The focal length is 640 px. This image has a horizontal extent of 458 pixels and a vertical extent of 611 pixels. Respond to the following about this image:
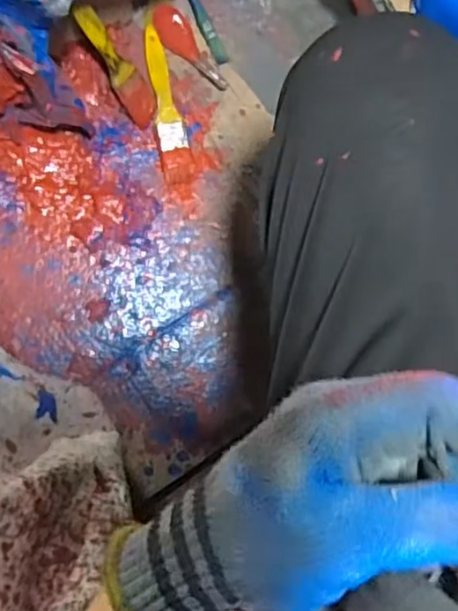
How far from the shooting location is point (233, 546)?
21.9 cm

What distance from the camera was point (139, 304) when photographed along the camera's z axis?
705 mm

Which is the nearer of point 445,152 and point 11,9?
point 445,152

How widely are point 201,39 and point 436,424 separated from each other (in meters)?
0.629

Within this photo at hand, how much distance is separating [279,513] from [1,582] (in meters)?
0.198

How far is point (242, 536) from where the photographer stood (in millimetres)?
218

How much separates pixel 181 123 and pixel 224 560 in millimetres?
573

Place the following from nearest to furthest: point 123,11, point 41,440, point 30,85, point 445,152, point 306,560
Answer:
point 306,560 < point 445,152 < point 41,440 < point 30,85 < point 123,11

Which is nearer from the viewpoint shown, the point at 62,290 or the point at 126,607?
the point at 126,607

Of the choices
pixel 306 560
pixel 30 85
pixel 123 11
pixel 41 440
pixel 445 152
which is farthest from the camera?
pixel 123 11

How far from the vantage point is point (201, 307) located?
0.714 meters

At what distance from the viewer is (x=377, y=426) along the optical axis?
0.220 m

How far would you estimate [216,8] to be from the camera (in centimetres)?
73.9

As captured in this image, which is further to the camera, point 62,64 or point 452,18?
point 62,64

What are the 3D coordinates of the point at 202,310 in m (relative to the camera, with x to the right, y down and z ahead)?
(-0.030, 0.006, 0.715)

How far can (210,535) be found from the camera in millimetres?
225

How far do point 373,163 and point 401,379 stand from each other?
143 millimetres

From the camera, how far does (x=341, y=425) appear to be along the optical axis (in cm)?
22.3

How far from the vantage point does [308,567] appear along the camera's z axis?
8.26 inches

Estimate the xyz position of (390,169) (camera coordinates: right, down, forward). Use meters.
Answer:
(0.082, -0.069, 0.325)

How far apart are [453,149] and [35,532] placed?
0.306 metres

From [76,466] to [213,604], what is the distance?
20.6cm

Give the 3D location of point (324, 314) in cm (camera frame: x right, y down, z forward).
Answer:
(5.4, 0.5, 36.2)
